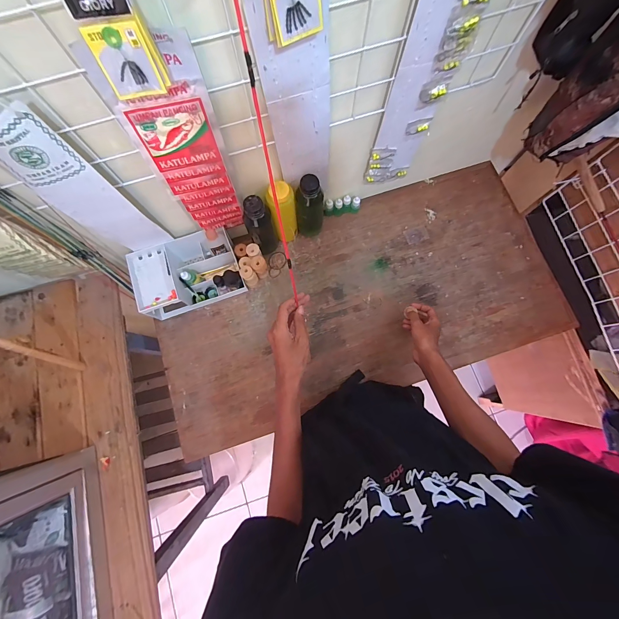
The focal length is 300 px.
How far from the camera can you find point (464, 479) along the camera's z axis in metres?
0.29

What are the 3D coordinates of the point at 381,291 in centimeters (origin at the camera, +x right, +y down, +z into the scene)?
(18.2, -4.5, 75.0)

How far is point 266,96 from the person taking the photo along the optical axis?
0.42 meters

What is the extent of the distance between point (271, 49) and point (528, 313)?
76.4 centimetres

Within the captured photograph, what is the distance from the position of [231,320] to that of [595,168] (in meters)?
0.88

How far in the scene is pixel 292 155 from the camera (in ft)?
1.82

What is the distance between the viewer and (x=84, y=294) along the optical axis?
67.1cm

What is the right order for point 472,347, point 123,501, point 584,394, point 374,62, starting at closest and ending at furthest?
point 374,62 < point 123,501 < point 472,347 < point 584,394

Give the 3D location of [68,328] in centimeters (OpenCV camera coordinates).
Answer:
(-53.7, 4.3, 66.1)

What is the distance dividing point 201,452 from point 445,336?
639 mm

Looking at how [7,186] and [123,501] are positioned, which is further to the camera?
[123,501]

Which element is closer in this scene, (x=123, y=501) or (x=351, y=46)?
(x=351, y=46)

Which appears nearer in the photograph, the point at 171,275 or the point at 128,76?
the point at 128,76

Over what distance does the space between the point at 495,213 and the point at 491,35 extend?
1.386 ft

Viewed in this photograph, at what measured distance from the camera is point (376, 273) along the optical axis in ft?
2.49

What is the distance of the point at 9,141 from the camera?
343 millimetres

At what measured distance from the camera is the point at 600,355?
0.75m

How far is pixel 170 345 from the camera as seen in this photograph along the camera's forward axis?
72.1 centimetres

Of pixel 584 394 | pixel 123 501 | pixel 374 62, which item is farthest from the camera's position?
pixel 584 394

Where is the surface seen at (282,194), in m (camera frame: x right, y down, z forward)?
(-0.055, -0.239, 0.617)

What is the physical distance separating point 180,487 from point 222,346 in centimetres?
62.2

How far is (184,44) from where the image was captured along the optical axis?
32.4cm

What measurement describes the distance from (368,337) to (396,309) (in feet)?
0.33
